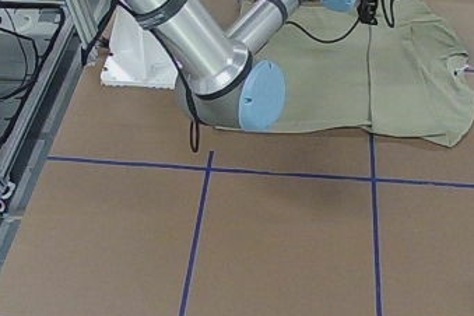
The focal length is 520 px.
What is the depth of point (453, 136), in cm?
130.3
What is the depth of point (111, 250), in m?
1.12
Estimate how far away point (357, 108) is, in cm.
136.6
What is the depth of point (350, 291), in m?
1.07
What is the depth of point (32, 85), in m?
2.44
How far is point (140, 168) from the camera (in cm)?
125.7
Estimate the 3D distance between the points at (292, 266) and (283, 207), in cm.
15.0
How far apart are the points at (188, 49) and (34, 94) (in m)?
1.96
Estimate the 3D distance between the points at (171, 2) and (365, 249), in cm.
66.7
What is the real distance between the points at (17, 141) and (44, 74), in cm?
40.7
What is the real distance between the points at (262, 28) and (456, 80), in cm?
64.7
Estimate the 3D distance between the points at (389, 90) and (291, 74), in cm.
27.3
